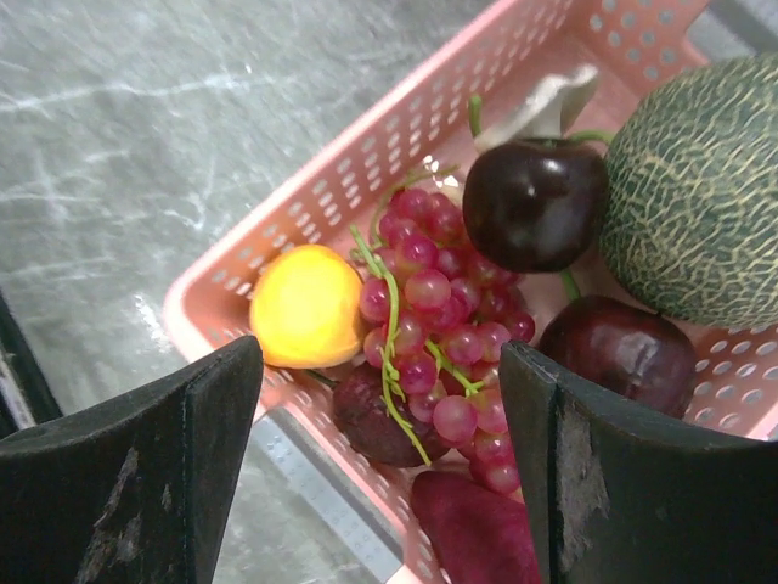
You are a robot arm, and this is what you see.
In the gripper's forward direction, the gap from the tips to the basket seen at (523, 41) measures 0.186 m.
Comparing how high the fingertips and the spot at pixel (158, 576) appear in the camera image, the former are higher.
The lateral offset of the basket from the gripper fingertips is 0.071 m right.
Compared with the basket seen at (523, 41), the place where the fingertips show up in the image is lower.
